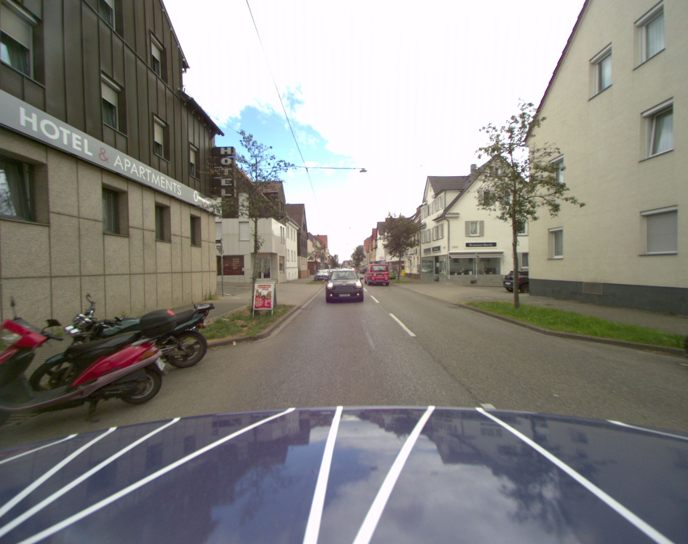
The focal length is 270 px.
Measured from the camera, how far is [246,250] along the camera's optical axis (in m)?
24.7

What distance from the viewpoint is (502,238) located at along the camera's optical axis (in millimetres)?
24668

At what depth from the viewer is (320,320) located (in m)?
8.93

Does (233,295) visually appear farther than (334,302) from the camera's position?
Yes

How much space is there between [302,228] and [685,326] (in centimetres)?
3845

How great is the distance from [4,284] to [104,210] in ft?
11.5

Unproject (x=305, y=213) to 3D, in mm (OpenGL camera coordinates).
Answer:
(-6475, 9998, -45930)

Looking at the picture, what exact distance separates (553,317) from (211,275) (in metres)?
13.4

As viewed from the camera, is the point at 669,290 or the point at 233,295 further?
the point at 233,295

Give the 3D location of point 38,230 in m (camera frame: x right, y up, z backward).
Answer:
(-6.48, 0.86, -5.66)

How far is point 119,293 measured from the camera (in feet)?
25.1

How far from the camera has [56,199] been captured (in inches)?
235

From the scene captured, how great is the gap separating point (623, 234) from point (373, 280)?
1540 centimetres

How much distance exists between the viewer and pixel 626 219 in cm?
890

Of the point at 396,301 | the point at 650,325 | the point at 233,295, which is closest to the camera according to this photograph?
the point at 650,325

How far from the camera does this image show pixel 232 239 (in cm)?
2470

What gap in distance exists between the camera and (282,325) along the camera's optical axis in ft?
26.5

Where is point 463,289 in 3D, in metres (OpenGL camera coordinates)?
(7.68, -1.11, -17.60)

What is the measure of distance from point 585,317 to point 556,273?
15.9 feet

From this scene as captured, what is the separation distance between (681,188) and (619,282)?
3.11 m

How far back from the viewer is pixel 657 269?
8.10 metres

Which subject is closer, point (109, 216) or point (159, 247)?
point (109, 216)

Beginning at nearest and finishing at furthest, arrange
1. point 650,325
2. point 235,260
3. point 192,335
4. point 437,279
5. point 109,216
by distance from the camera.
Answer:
point 192,335, point 650,325, point 109,216, point 235,260, point 437,279
